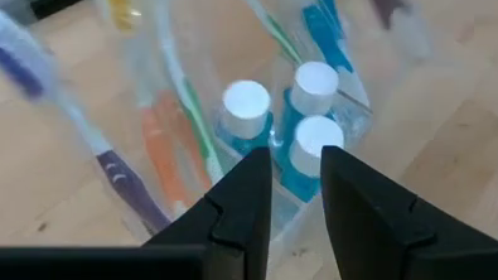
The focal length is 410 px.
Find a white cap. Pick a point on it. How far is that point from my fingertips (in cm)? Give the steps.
Where the fingertips would meet: at (293, 160), depth ≈ 11.0 cm
White cap: at (245, 99), depth ≈ 19.9 cm
Ahead = object depth - fingertip depth = 19.9 - 11.0 = 8.9 cm
Right of the fingertips ≈ -1.5 cm
Down from the fingertips ≈ -1.4 cm
Straight-line distance = √(ahead² + right² + down²) = √(8.9² + (-1.5)² + (-1.4)²) = 9.1 cm
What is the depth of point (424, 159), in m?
0.294
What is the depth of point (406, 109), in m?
0.320
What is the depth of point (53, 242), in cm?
24.1
